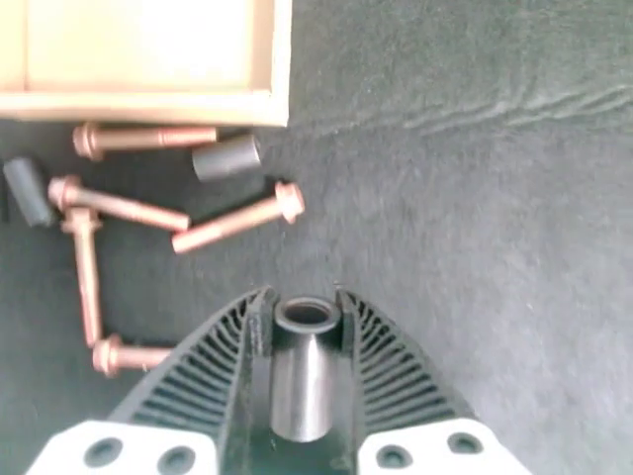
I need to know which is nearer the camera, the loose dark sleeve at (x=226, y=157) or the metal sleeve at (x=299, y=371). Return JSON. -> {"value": "metal sleeve"}
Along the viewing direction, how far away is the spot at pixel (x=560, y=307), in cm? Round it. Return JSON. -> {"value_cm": 24}
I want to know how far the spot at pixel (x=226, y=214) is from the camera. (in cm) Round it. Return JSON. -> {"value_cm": 26}
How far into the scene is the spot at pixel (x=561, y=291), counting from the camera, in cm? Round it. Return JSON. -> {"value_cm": 24}
